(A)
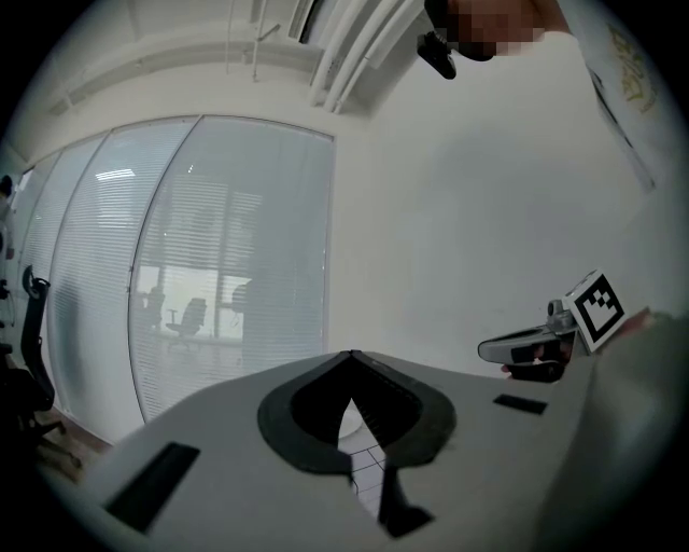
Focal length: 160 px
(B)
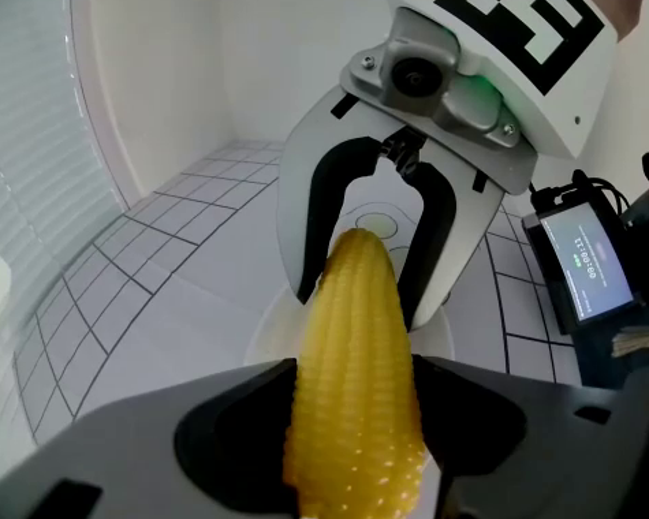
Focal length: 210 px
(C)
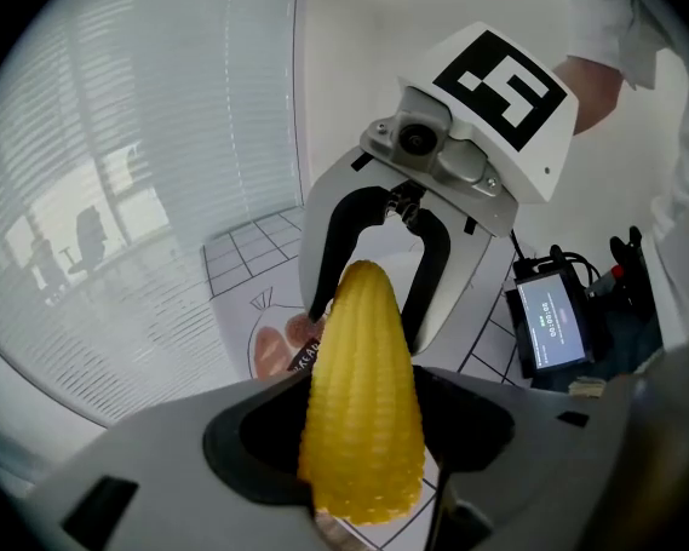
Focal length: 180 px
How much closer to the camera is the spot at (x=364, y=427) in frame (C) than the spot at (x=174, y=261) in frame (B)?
140 mm
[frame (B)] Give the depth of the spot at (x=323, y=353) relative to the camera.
78 mm
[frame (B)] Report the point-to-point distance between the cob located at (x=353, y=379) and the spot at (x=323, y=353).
16 mm
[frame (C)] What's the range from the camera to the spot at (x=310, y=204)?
106 mm
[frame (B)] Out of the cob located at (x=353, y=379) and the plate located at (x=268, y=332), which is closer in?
the cob
